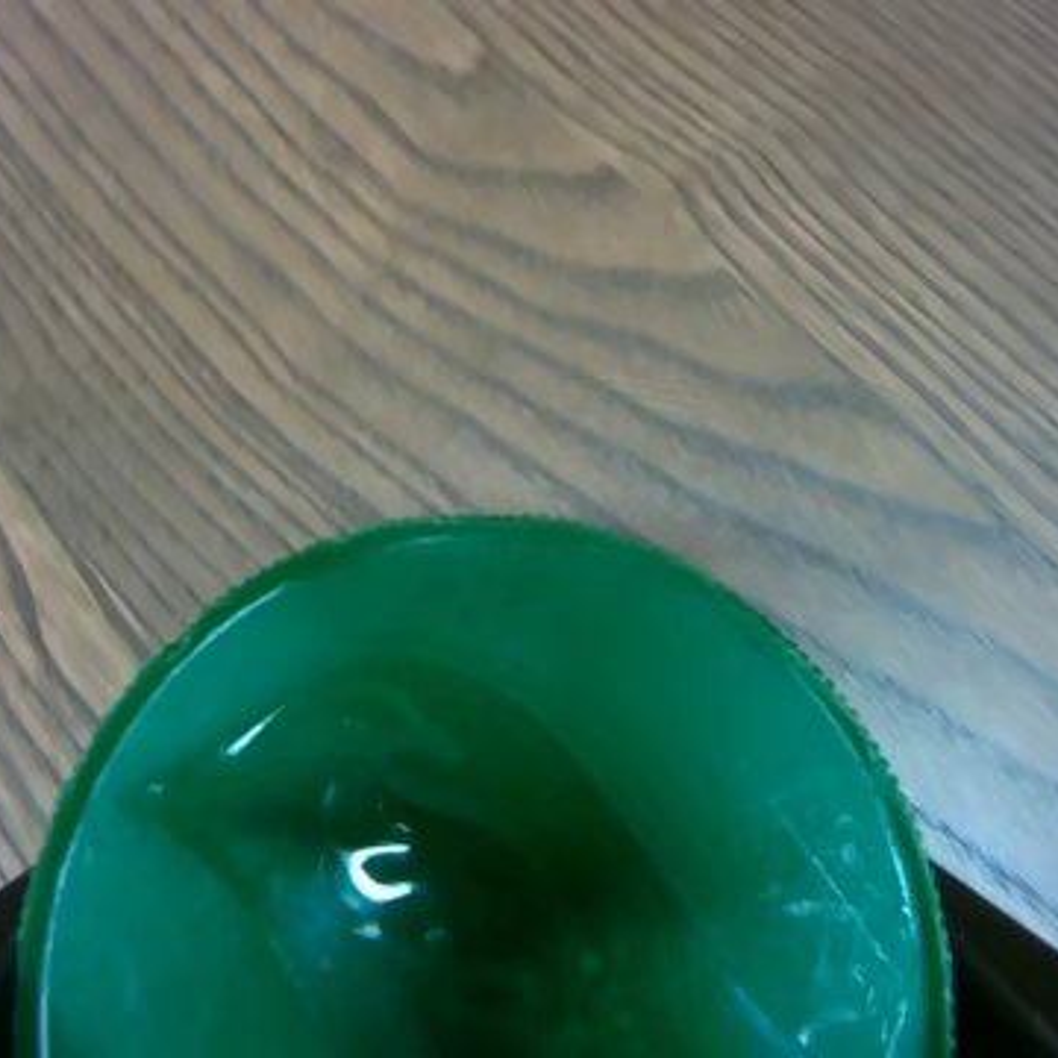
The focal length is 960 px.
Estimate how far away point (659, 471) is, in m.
0.163
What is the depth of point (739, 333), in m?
0.169
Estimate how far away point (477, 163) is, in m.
0.183
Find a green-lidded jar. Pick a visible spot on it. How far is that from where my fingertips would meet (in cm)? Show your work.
Where the fingertips would meet: at (512, 875), depth ≈ 9.5 cm
Green-lidded jar: at (480, 812), depth ≈ 6.7 cm
Ahead = object depth − fingertip depth = 6.7 − 9.5 = -2.8 cm
Right of the fingertips ≈ -0.2 cm
Down from the fingertips ≈ -1.5 cm
Distance = √(ahead² + right² + down²) = √((-2.8)² + (-0.2)² + (-1.5)²) = 3.2 cm
